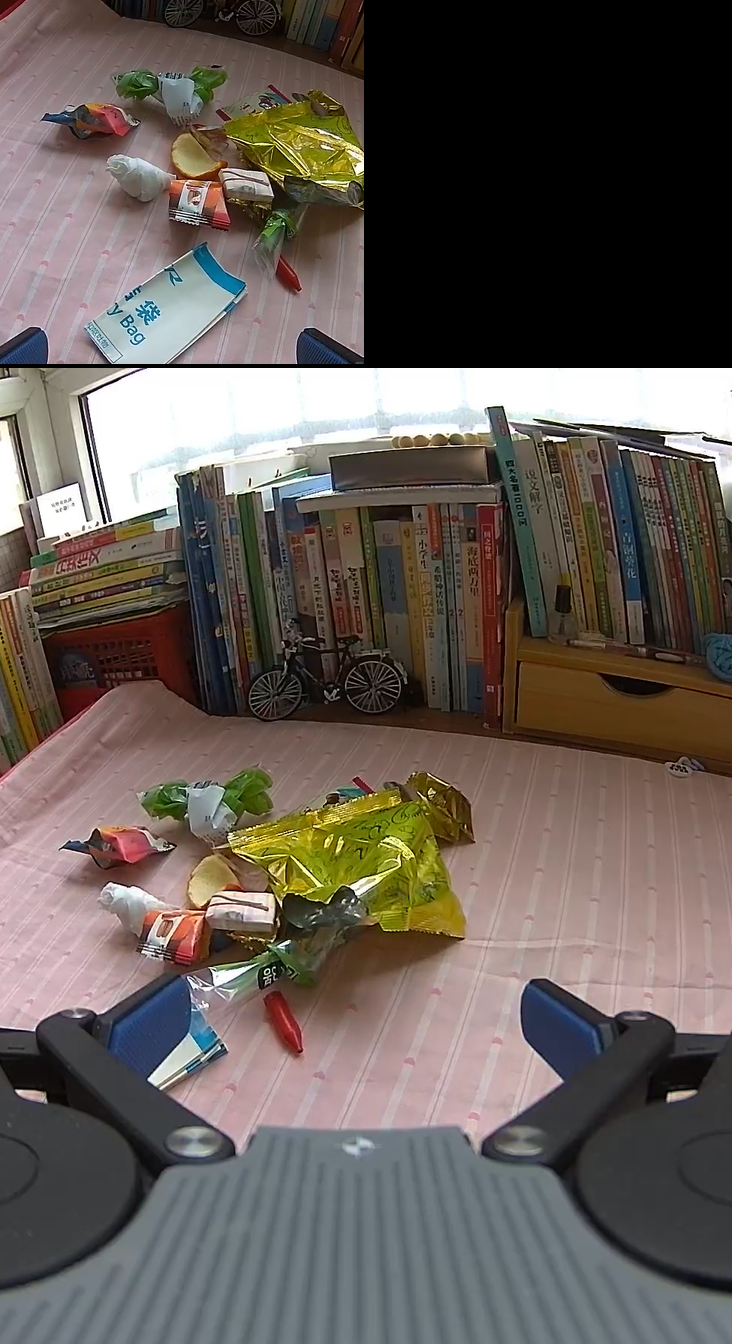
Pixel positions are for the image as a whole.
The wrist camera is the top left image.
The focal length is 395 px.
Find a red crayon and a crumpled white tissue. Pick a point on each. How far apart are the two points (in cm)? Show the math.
Red crayon: at (288, 273), depth ≈ 31.3 cm
Crumpled white tissue: at (138, 177), depth ≈ 32.3 cm
Offset across the image ≈ 14.7 cm
Depth offset = 32.3 - 31.3 = 1.0 cm
Total distance = √(offset across the image² + depth offset²) = √(14.7² + 1.0²) = 14.7 cm
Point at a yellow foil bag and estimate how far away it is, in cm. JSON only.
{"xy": [304, 152], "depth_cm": 32.8}
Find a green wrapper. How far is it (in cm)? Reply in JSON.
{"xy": [275, 231], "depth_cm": 30.1}
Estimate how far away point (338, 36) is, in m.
0.489
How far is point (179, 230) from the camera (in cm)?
33.4
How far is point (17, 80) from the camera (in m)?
0.418
